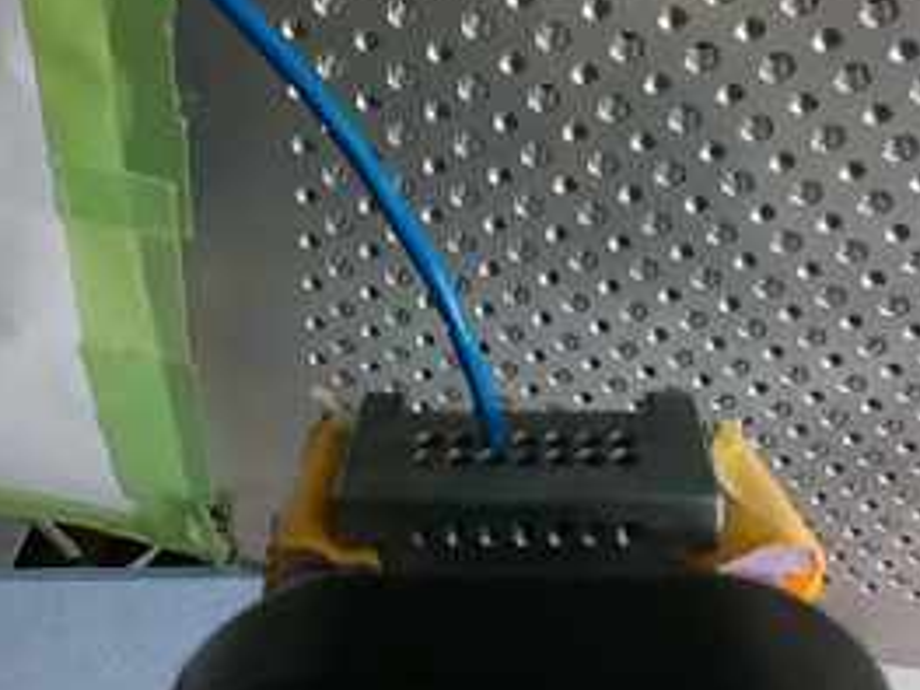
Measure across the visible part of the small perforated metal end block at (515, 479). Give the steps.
Physical size: about 3.9 cm
Endpoints: (341, 479), (711, 479)
Size in the image = 711 - 341 = 370 px
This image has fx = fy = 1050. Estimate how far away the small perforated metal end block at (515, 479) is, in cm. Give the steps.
Distance from the camera = focal length * physical size / size in the image = 1050 * 3.9 / 370 = 11.1 cm
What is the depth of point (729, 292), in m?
0.34
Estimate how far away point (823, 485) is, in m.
0.41
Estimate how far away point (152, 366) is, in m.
0.41
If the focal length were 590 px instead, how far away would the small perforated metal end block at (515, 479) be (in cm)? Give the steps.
Distance from the camera = focal length * physical size / size in the image = 590 * 3.9 / 370 = 6.2 cm
